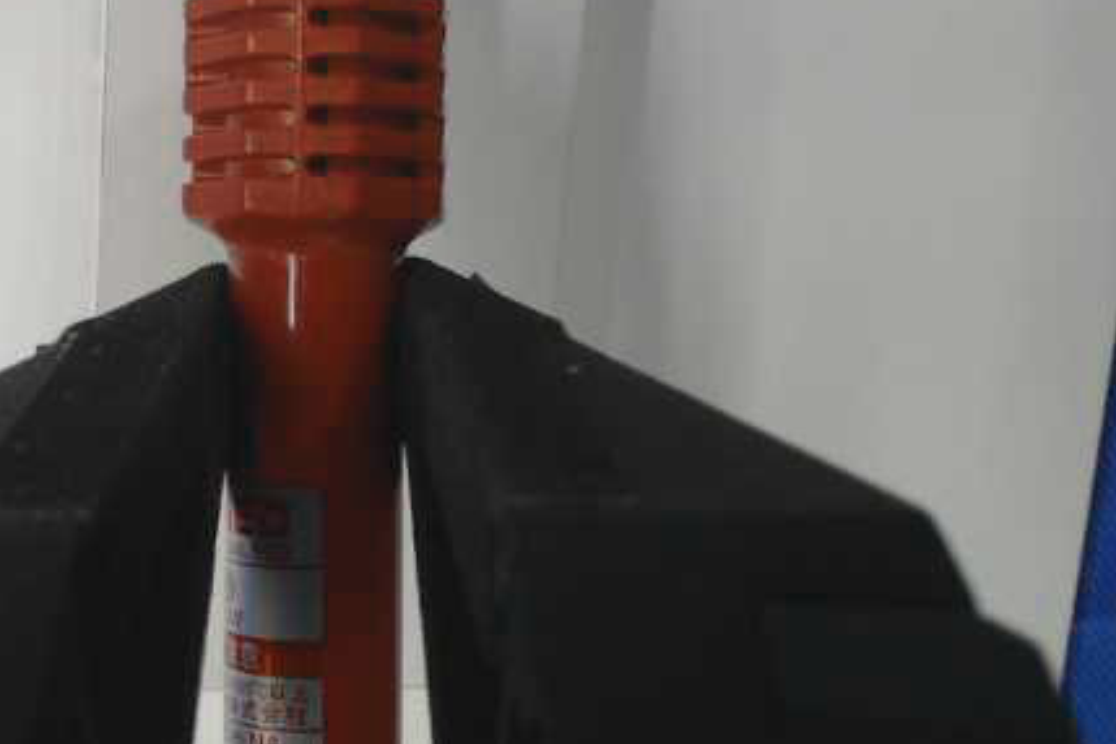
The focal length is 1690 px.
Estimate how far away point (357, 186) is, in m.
0.15
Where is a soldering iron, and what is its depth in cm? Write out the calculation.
Position in the image: (308, 456)
Opposite edges: (186, 196), (440, 199)
Apparent size = √((440 - 186)² + (199 - 196)²) = 254 px
Actual size ≈ 2.3 cm
Distance = focal length × actual size / apparent size = 1690 × 2.3 / 254 = 15.3 cm
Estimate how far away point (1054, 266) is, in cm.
23.3
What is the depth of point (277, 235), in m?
0.15
